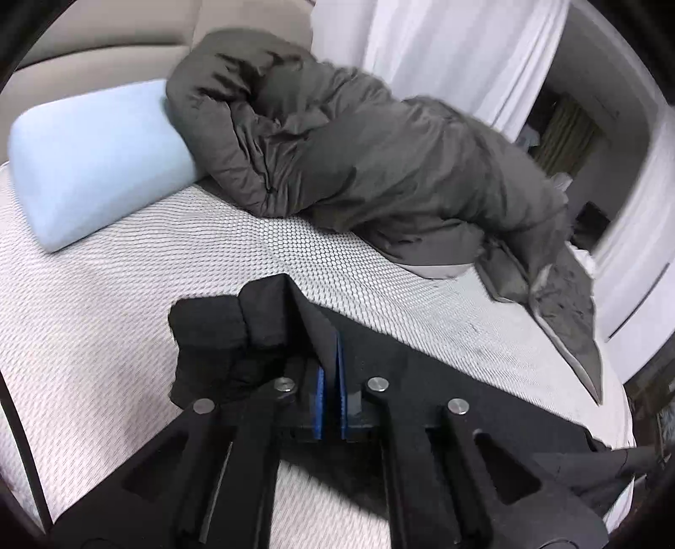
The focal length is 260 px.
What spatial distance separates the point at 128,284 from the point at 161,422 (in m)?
0.17

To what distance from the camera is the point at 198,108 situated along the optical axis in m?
0.36

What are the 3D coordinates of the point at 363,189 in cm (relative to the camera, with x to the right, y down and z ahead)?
(5.1, -13.7, 43.1)

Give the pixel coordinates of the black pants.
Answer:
(253, 321)

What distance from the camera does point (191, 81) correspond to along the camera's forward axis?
1.130 feet

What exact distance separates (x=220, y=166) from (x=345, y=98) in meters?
0.29

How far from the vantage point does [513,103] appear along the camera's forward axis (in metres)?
1.07

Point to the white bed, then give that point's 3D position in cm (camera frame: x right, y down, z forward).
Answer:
(127, 296), at (-24.2, 3.1, 23.8)

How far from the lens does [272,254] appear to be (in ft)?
1.32

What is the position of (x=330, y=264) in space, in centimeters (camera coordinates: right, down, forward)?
(-0.5, -0.9, 44.0)

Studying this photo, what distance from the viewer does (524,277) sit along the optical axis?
1.974 ft

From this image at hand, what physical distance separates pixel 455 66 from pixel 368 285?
164.5cm

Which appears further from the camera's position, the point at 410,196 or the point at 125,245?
the point at 410,196

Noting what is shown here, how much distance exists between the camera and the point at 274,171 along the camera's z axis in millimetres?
454

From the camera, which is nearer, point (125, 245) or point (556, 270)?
point (125, 245)

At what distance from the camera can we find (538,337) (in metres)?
0.57

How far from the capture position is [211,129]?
38.3 centimetres

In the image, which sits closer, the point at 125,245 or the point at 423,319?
the point at 125,245

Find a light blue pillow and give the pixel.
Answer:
[93, 161]

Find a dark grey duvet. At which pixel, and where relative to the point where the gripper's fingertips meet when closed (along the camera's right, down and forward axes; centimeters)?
(380, 161), offset (8.2, -22.5, 29.5)

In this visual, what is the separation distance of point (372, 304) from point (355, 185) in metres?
0.20
